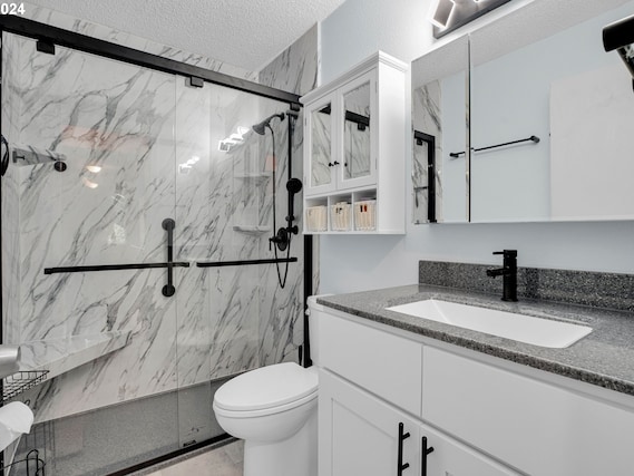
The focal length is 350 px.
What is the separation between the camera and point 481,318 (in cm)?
117

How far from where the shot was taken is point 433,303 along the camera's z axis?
1.31m

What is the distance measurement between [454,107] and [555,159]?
48 cm

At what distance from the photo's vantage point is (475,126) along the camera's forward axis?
1.37 m

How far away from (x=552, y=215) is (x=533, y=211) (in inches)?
2.5

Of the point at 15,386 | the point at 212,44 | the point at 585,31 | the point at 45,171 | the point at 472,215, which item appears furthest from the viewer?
the point at 212,44

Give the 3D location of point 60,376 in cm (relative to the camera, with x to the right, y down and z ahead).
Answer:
(-151, 82, 213)

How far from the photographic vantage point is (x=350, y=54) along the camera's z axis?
2081 mm

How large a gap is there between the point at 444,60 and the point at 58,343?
2524 mm

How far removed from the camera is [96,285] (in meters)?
2.22

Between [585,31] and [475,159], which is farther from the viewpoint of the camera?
[475,159]

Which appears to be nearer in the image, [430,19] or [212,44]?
[430,19]

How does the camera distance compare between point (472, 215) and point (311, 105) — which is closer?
point (472, 215)

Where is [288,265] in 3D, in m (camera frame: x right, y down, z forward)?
(-0.20, 0.19, 2.43)

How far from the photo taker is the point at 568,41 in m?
1.10

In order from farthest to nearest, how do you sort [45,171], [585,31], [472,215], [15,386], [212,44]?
[212,44], [45,171], [15,386], [472,215], [585,31]

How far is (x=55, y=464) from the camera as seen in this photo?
181 cm

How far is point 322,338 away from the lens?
4.24ft

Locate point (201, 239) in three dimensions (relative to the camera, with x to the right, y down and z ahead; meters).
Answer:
(-0.74, 0.01, 2.27)

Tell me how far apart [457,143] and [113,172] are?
2.00 metres

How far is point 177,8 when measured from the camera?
2.20m

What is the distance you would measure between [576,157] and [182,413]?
7.51 ft

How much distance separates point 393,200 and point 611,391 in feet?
3.83
